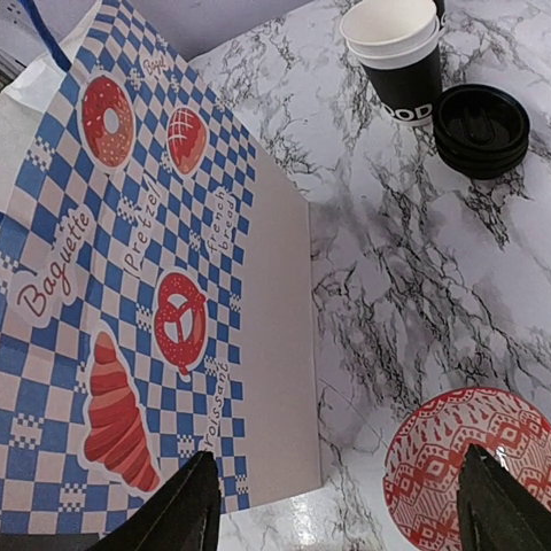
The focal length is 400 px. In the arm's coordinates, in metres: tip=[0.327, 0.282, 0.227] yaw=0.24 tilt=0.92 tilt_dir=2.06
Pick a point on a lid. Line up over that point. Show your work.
Lid: pixel (480, 119)
Where the gripper would land: (423, 449)
Offset right in the image ≈ 0.087 m
Offset up in the image ≈ 0.276 m
Image right, in the arm's axes = (cos(yaw), sin(yaw)) = (cos(0.24), sin(0.24)) = (0.971, 0.238)
Image up, in the arm's axes = (-sin(yaw), cos(yaw)) = (-0.238, 0.971)
Move = offset right * image right + offset up * image up = 0.087 * (0.971, 0.238) + 0.276 * (-0.238, 0.971) = (0.019, 0.289) m
Target = tip + move = (0.327, 0.282) + (0.019, 0.289) = (0.346, 0.571) m
Distance to move = sqrt(0.019^2 + 0.289^2) = 0.290 m
Already lined up (within 0.02 m)? 0.290 >= 0.02, so no
